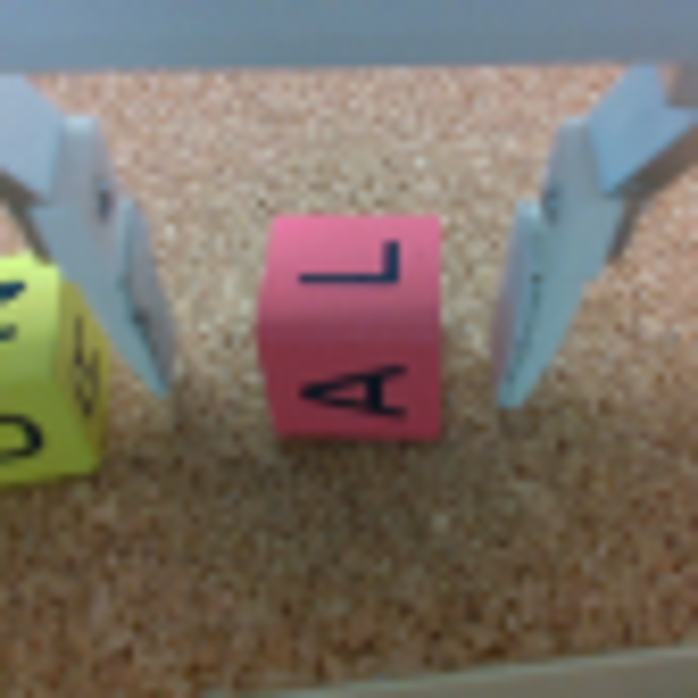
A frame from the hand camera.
The estimated depth of the surface at (195, 311) from the camera is 194 millimeters.
The estimated distance from the surface at (502, 552) to the surface at (4, 494) is 95 millimeters.
The segment joining the surface at (195, 311) and the surface at (294, 511) has a length of 55 millimeters.
Relative to the camera, the surface at (444, 394) sits at a depth of 177 millimeters.
From the viewpoint of this photo, the surface at (502, 552) is 156 millimeters away.
The depth of the surface at (444, 461) is 168 millimeters.
In camera coordinates, the surface at (469, 353) has a depth of 183 millimeters.
In camera coordinates, the surface at (294, 511) has a depth of 163 millimeters.
